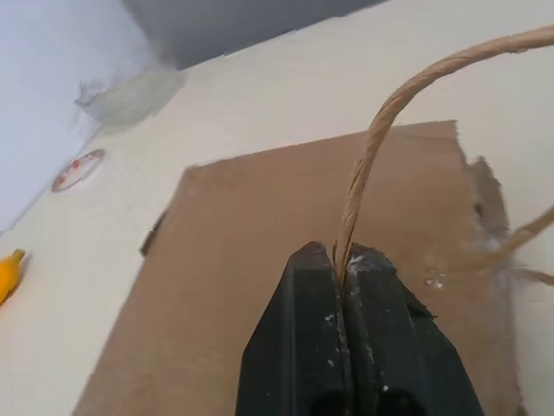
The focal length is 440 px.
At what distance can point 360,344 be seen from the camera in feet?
0.212

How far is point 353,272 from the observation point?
7.7 centimetres

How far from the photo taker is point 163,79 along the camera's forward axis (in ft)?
2.156

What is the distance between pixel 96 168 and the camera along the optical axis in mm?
594

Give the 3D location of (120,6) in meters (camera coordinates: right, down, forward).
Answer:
(-0.268, -0.348, 0.767)

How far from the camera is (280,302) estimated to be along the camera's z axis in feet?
0.237

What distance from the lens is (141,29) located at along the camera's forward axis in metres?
0.795

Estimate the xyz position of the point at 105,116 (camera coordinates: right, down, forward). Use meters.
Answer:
(-0.251, -0.134, 0.654)

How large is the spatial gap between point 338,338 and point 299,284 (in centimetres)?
1.3

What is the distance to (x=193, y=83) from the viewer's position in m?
0.680

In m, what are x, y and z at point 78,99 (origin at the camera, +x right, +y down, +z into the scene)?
(-0.298, -0.163, 0.672)

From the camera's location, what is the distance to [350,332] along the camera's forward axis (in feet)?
0.225

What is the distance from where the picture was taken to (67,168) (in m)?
0.644
